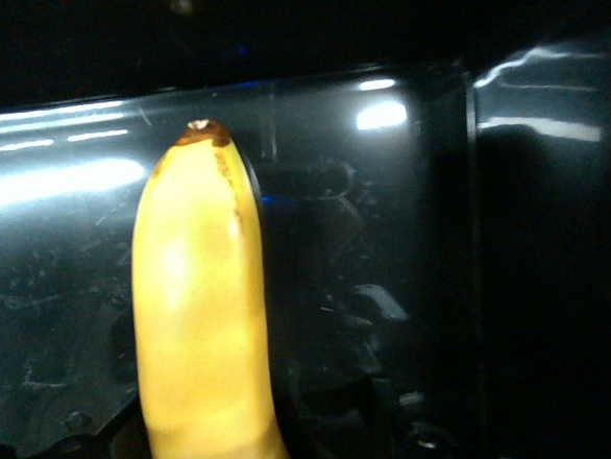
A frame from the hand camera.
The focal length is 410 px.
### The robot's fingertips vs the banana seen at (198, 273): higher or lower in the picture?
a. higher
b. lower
b

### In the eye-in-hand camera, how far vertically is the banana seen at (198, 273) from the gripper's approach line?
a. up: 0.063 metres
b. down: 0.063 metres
a

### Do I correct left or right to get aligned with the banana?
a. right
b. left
b

